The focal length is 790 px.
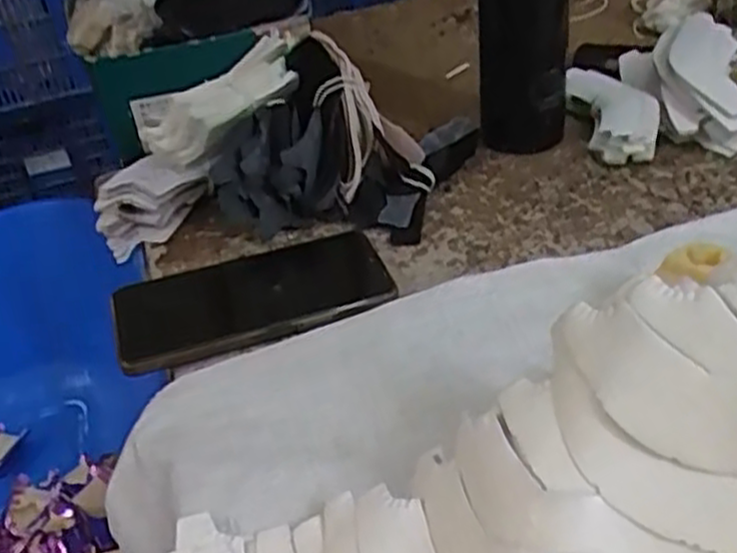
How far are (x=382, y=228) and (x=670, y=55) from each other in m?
0.28

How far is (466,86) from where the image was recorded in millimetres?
795

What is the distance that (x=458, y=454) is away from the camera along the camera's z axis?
1.026 ft

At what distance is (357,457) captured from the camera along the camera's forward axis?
37.9 centimetres

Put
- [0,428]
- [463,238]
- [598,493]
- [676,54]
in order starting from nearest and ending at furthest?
1. [598,493]
2. [463,238]
3. [676,54]
4. [0,428]

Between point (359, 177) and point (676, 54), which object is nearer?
point (359, 177)

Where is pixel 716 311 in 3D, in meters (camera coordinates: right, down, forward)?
(0.115, 0.011, 0.261)

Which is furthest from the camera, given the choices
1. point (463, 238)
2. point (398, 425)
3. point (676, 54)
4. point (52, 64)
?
point (52, 64)

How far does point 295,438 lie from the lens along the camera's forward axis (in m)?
0.38

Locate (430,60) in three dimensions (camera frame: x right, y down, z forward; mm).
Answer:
(71, -249, 908)

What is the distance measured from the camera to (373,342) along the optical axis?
417mm

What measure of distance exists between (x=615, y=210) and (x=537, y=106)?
0.368ft

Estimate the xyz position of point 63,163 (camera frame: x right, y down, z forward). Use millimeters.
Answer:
(-682, -252, 1763)

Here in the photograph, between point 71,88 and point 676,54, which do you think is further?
point 71,88

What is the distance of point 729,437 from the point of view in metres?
0.25

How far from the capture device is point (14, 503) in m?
0.58

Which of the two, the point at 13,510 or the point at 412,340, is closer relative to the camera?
the point at 412,340

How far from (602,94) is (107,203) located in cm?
39.8

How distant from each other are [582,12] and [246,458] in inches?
26.49

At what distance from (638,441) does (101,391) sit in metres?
0.62

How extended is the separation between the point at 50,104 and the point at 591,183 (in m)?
1.65

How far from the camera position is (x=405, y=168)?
1.868 feet

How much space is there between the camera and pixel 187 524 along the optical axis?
0.34 metres
